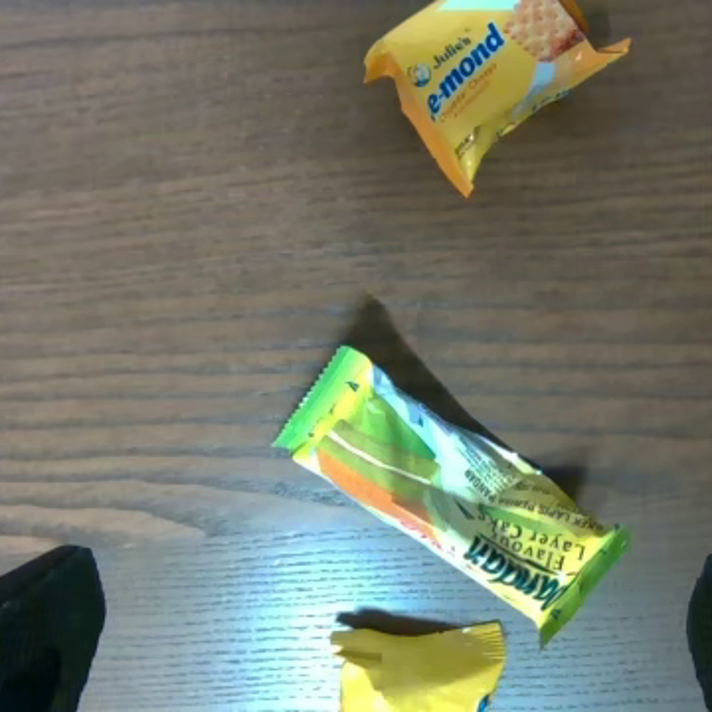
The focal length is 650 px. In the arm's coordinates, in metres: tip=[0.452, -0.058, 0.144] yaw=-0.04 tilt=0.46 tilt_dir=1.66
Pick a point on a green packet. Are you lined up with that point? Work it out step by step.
Green packet: pixel (449, 487)
Going straight down, the gripper lands at: (410, 455)
Gap right in the image ≈ 0.013 m
Gap up in the image ≈ -0.011 m
Image right, in the arm's axes = (cos(yaw), sin(yaw)) = (cos(-0.04), sin(-0.04)) = (0.999, -0.040)
Image up, in the arm's axes = (-sin(yaw), cos(yaw)) = (0.040, 0.999)
Move = gap right × image right + gap up × image up = 0.013 × (0.999, -0.040) + (-0.011) × (0.040, 0.999) = (0.013, -0.012) m
Target = tip + move = (0.452, -0.058) + (0.013, -0.012) = (0.465, -0.070) m
Distance to move = √(0.013² + (-0.012)²) = 0.018 m
Lined up (within 0.02 m)? 0.018 < 0.02, so yes
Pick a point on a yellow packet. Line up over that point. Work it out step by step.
Yellow packet: pixel (410, 673)
Going straight down, the gripper lands at: (410, 455)
Gap right in the image ≈ 0.000 m
Gap up in the image ≈ -0.079 m
Image right, in the arm's axes = (cos(yaw), sin(yaw)) = (cos(-0.04), sin(-0.04)) = (0.999, -0.040)
Image up, in the arm's axes = (-sin(yaw), cos(yaw)) = (0.040, 0.999)
Move = gap right × image right + gap up × image up = 0.000 × (0.999, -0.040) + (-0.079) × (0.040, 0.999) = (-0.003, -0.079) m
Target = tip + move = (0.452, -0.058) + (-0.003, -0.079) = (0.449, -0.137) m
Distance to move = √((-0.003)² + (-0.079)²) = 0.079 m
Lined up before moving (within 0.02 m)? 0.079 ≥ 0.02, so no
